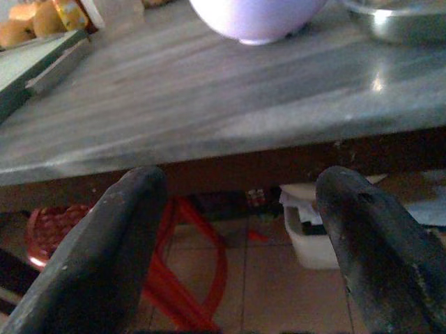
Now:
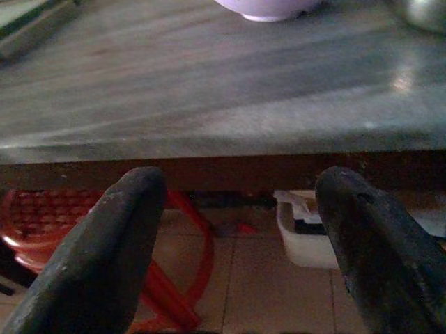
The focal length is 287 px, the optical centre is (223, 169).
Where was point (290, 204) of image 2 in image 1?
[296, 208]
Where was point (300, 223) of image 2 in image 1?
[307, 225]
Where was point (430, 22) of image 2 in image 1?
[389, 36]
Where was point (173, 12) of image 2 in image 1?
[179, 42]
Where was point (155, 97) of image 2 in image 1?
[176, 113]
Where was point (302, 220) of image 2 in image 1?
[309, 222]
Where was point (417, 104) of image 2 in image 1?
[382, 98]
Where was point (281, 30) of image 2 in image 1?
[273, 51]
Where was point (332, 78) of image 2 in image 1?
[318, 85]
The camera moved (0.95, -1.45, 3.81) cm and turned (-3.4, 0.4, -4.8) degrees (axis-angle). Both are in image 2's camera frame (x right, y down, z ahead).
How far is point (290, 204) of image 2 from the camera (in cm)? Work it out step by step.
Match in image 1: (296, 208)
Lens distortion: small
With the camera's turn undone = (296, 208) rotated by (3.4, -0.4, 4.8) degrees = (291, 197)
Parallax in y = 197 - 204 = -7 px, too small to triangulate
Depth by eye ~ 70.7 cm
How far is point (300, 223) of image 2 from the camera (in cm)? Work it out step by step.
Match in image 1: (307, 225)
Lens distortion: small
With the camera's turn undone = (307, 225) rotated by (3.4, -0.4, 4.8) degrees = (300, 214)
Parallax in y = 214 - 223 = -9 px, too small to triangulate
Depth by eye ~ 66.8 cm
